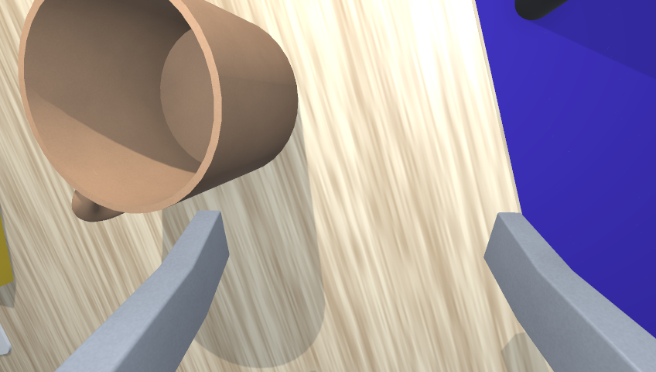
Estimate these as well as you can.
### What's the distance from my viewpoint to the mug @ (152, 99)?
0.204 metres.

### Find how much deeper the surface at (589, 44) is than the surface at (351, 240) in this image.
0.610 metres.

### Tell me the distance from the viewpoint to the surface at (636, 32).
0.788 metres.

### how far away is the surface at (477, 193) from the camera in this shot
0.181 metres.

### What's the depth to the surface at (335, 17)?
0.178 metres.

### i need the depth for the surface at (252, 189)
0.214 metres.

